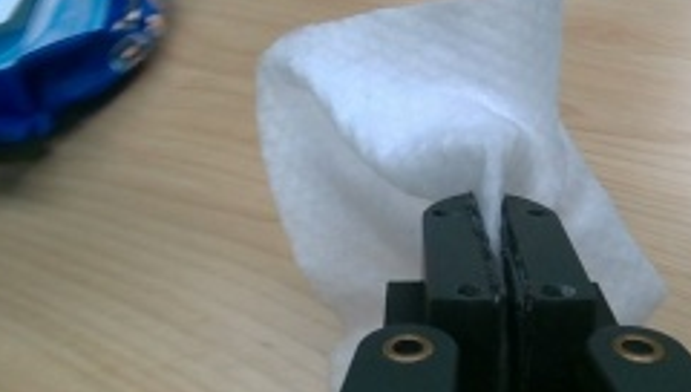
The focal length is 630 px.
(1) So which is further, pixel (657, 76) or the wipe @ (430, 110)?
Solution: pixel (657, 76)
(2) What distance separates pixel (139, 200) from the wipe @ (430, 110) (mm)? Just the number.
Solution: 160
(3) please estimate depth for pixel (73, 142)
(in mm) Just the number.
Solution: 286
